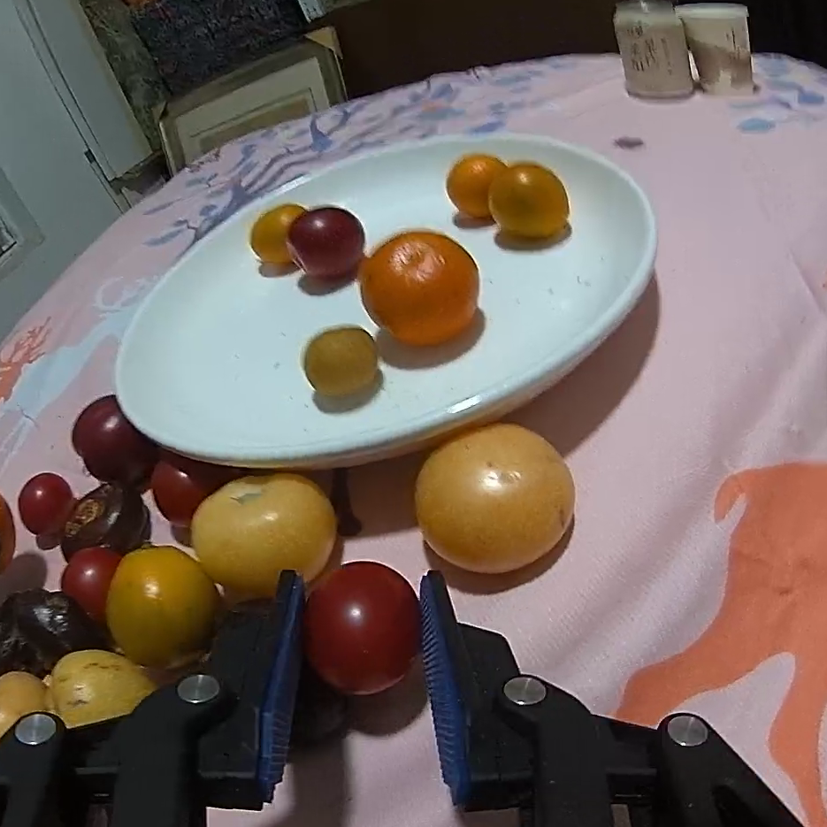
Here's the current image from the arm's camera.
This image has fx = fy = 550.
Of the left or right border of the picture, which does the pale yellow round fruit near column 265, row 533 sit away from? right
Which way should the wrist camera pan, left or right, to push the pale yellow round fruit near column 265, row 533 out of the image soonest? right
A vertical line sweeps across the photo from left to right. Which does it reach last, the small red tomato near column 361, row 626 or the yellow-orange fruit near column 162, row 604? the small red tomato
